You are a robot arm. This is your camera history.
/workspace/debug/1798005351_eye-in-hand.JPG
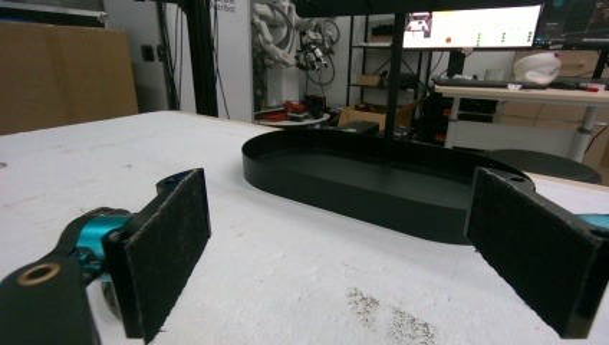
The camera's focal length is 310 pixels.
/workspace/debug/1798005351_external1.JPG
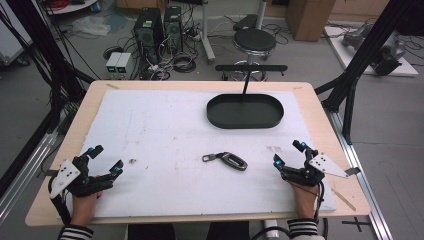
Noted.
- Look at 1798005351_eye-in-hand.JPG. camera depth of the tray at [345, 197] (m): 0.265
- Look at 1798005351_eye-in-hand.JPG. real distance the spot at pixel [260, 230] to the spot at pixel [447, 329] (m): 0.144
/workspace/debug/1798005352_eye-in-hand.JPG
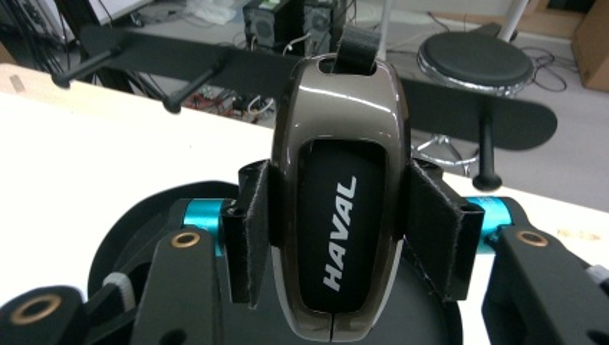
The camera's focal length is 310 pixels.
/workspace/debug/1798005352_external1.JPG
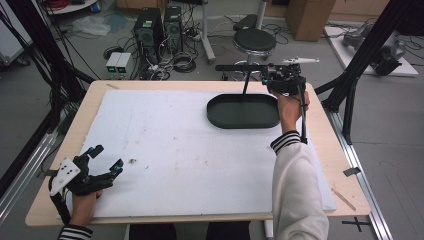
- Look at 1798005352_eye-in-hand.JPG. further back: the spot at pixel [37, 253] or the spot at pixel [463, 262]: spot at pixel [37, 253]
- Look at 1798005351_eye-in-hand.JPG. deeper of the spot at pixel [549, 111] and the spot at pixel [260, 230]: spot at pixel [549, 111]
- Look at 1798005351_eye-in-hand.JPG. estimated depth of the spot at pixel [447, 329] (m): 0.159
